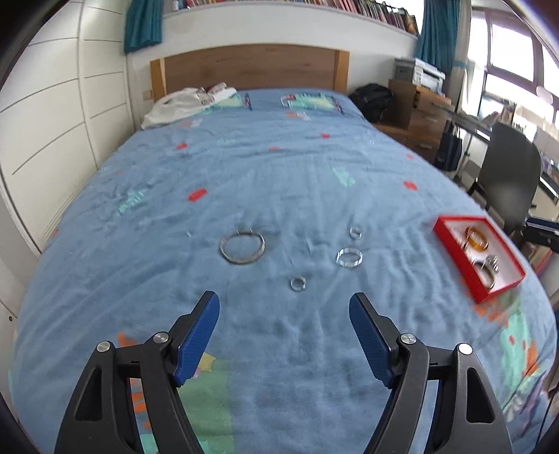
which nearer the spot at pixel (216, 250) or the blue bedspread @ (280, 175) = spot at pixel (216, 250)
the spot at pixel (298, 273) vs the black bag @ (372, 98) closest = spot at pixel (298, 273)
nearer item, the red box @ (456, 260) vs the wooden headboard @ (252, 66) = red box
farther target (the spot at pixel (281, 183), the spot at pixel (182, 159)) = spot at pixel (182, 159)
